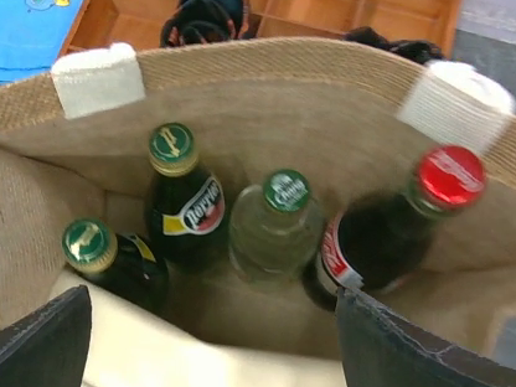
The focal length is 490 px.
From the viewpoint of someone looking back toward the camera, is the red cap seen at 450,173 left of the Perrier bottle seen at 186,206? yes
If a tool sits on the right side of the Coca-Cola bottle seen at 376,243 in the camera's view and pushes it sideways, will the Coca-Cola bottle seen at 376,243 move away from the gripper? no
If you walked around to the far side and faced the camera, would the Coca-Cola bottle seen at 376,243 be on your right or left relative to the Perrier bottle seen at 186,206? left
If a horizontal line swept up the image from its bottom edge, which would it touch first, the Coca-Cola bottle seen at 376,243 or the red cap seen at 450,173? the Coca-Cola bottle
